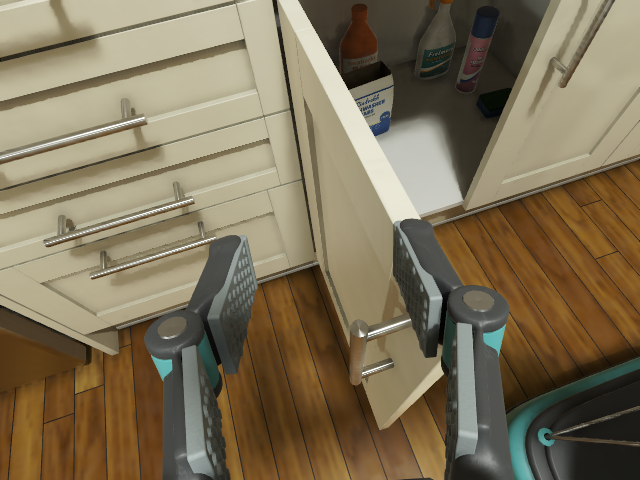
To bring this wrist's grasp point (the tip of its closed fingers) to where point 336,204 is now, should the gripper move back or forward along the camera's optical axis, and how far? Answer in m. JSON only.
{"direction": "forward", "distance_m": 0.318}

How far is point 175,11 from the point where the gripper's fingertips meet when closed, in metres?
0.35

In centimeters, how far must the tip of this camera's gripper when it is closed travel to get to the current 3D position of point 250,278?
2.8

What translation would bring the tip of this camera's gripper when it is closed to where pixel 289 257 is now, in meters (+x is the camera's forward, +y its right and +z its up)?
(0.688, -0.067, -0.026)

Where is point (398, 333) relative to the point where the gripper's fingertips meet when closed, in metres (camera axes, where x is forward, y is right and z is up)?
(0.173, 0.062, -0.064)

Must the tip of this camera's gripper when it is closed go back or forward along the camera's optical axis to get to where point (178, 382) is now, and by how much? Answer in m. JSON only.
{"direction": "back", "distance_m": 0.050}

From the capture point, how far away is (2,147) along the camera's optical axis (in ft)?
1.41

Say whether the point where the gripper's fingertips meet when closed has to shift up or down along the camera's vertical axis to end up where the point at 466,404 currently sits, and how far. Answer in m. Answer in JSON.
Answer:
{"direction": "down", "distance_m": 0.020}

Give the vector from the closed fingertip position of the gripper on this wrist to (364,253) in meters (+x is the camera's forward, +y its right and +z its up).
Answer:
(0.247, 0.043, -0.002)

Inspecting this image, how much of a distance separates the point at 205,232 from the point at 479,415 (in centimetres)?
64.4

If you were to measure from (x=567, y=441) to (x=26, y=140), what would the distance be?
0.89m

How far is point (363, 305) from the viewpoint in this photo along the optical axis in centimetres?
48.7

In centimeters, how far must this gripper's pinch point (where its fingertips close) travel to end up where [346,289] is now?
47.1

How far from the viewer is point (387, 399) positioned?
47.7 centimetres

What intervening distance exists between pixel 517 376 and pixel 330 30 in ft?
3.20

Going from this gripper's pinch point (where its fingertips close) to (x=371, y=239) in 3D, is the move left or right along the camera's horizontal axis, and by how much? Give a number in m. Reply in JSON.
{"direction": "right", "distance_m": 0.040}

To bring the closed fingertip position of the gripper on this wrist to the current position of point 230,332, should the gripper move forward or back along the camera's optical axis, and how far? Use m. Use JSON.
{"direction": "back", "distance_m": 0.023}

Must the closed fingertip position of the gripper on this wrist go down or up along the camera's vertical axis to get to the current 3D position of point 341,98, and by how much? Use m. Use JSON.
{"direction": "up", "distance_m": 0.122}

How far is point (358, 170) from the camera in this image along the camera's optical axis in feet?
0.91

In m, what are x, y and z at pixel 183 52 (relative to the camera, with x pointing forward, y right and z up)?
(0.398, -0.143, 0.196)
